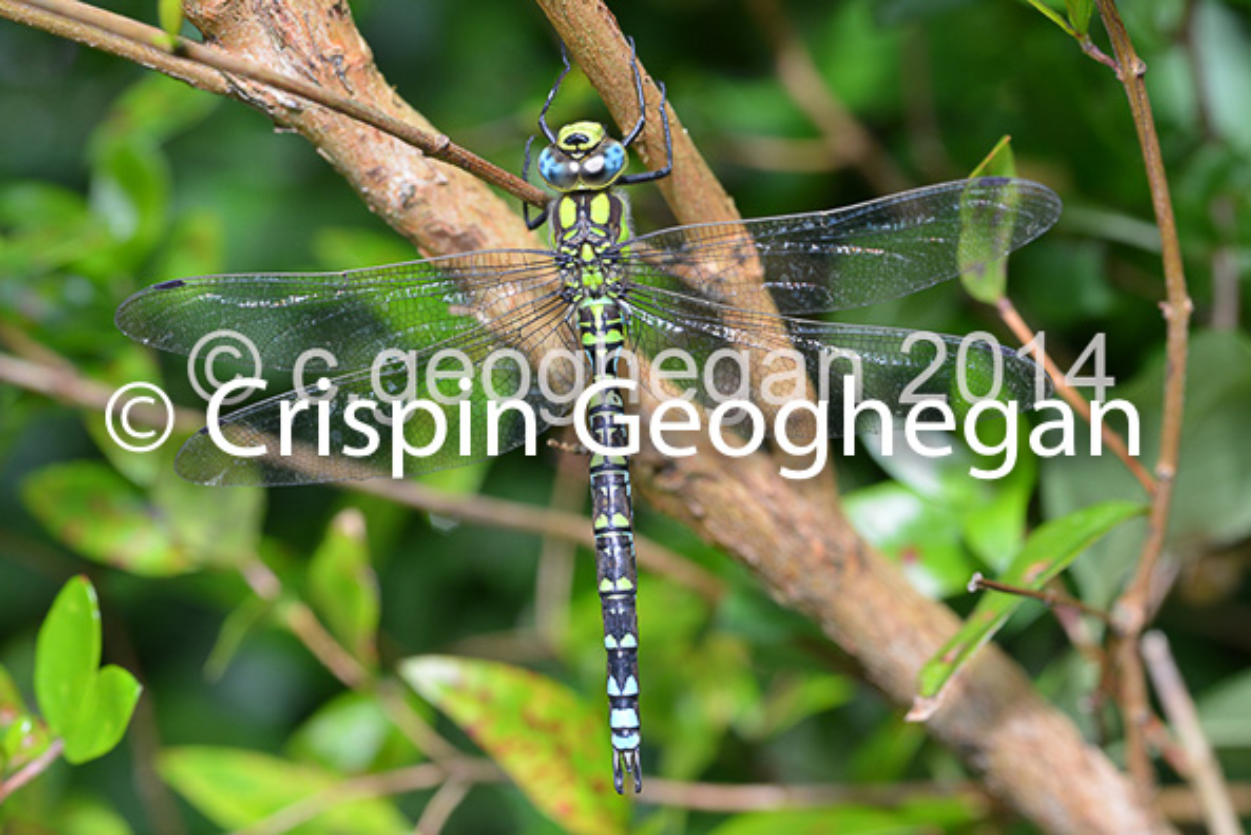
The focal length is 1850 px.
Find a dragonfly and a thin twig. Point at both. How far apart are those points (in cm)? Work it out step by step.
Dragonfly: at (591, 329), depth: about 21.9 cm
Thin twig: at (1074, 395), depth: about 18.9 cm
Gap across the image: about 5.1 cm
Depth gap = 21.9 - 18.9 = 3.0 cm
Distance = sqrt(gap across the image^2 + depth gap^2) = sqrt(5.1^2 + 3.0^2) = 5.9 cm
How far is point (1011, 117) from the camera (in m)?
0.236
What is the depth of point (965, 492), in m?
0.214
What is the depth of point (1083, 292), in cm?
22.9
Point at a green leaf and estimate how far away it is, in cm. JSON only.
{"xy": [1024, 576], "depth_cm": 18.2}
